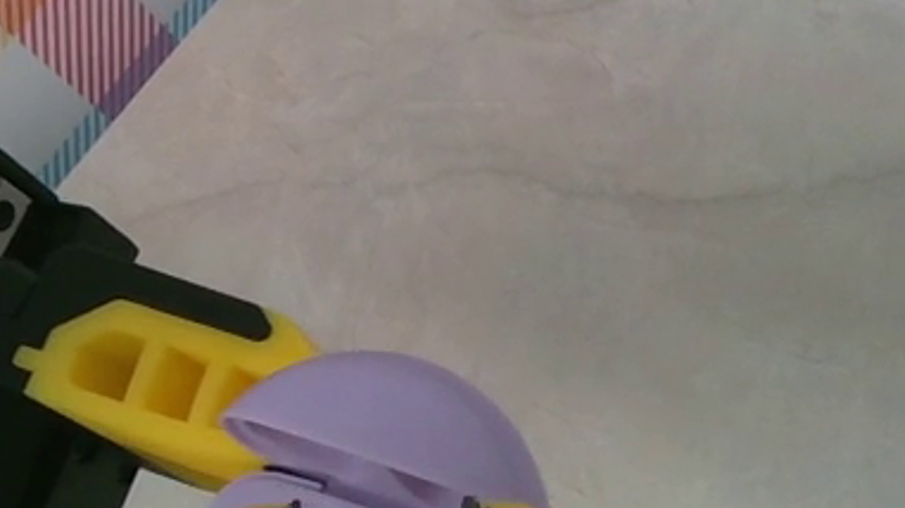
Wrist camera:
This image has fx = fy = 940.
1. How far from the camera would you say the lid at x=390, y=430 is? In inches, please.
About 5 inches.
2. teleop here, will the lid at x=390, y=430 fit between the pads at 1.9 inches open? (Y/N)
Y.
